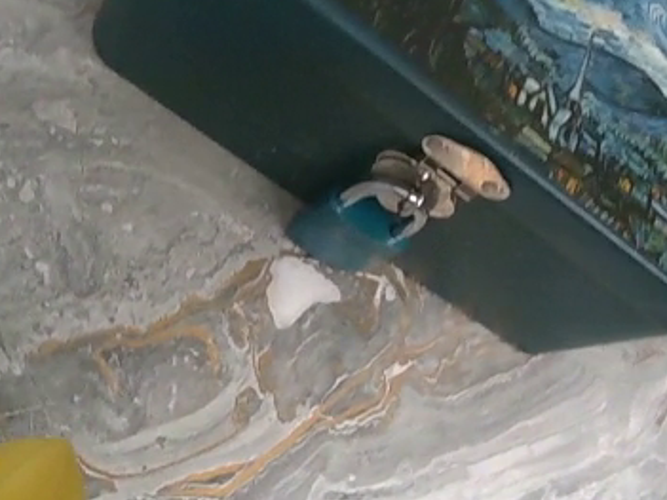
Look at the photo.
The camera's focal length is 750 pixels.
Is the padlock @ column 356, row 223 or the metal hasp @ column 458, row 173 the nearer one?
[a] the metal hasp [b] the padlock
[a]
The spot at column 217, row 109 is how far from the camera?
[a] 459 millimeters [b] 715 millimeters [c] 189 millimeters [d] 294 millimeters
[c]
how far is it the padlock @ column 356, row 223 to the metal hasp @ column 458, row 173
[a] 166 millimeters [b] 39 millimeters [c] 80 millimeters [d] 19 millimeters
[b]
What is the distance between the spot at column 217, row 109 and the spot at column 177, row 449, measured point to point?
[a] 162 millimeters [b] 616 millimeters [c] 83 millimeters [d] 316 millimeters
[c]
